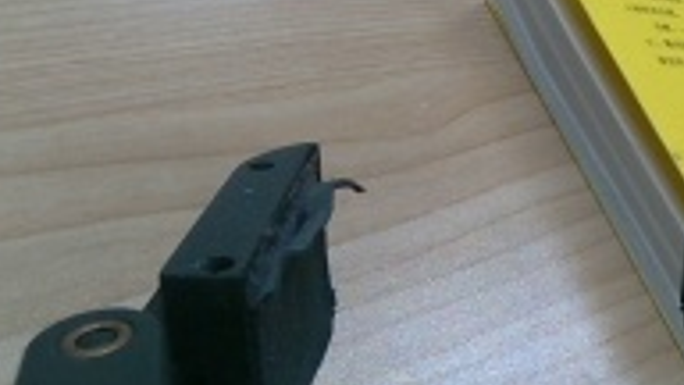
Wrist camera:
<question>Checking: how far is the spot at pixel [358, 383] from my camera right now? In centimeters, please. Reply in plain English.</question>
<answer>Relative to the camera, the spot at pixel [358, 383] sits at a depth of 13.5 cm.</answer>
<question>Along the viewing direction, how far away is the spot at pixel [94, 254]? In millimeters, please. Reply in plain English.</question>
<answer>In camera coordinates, the spot at pixel [94, 254] has a depth of 144 mm.</answer>
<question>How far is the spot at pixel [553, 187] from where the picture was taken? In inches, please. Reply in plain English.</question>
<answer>The camera sees the spot at pixel [553, 187] at a depth of 6.7 in.</answer>
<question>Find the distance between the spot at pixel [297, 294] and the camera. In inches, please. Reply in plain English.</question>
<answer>The camera is separated from the spot at pixel [297, 294] by 3.5 in.</answer>
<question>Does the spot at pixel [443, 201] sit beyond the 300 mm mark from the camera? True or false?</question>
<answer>false</answer>
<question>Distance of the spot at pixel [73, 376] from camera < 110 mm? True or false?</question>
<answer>true</answer>
